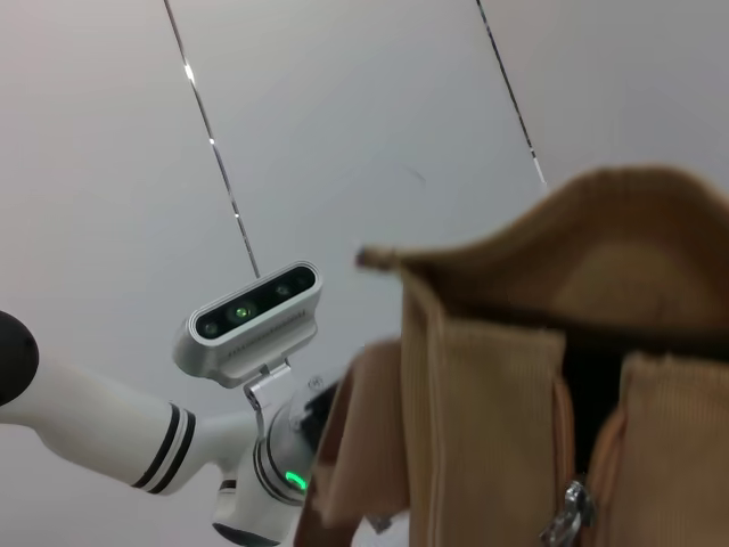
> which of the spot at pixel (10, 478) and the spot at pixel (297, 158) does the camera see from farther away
The spot at pixel (297, 158)
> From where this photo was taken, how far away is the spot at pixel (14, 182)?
~73.6 cm
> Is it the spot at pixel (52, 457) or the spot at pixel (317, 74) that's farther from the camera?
The spot at pixel (317, 74)
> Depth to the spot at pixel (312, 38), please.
~85.2 cm
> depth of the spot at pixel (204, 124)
~80.1 cm
